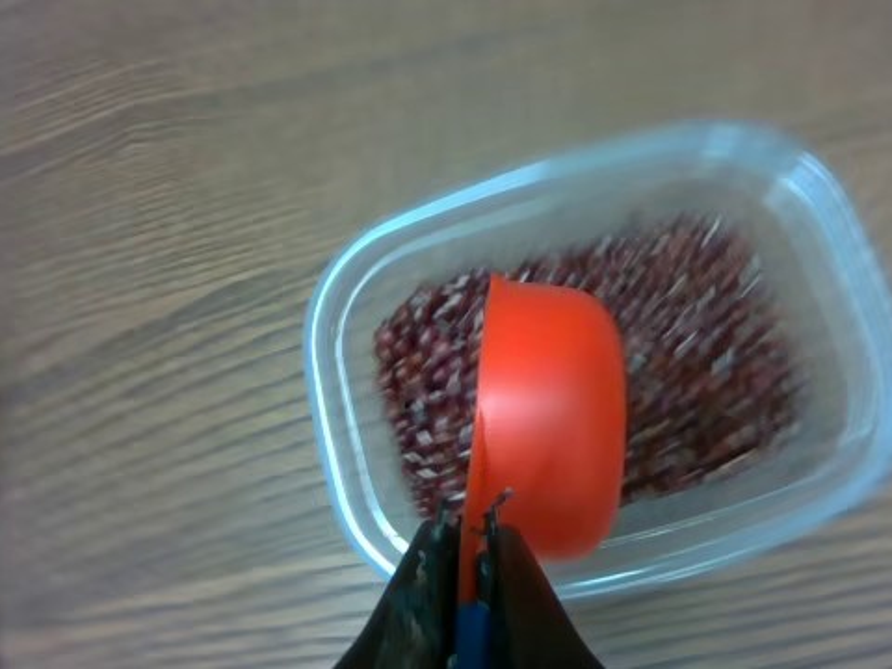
Prompt: How far laterally do the gripper fingers have to travel to be aligned with the bowl near (x=727, y=168)? Reply in plain English.
Response: About 7.1 cm right, I think.

Prompt: Distance from the end of the fingers to the scoop, please. Reply in plain English.
Response: roughly 3.0 cm

Prompt: Up or down in the image to point at the bowl near (x=727, y=168)? Reply in plain English.
Response: It's up.

Prompt: How far ahead of the fingertips is the bowl near (x=727, y=168), measured along the gripper's pointing direction? Reply in plain English.
Response: Still 11.1 cm.

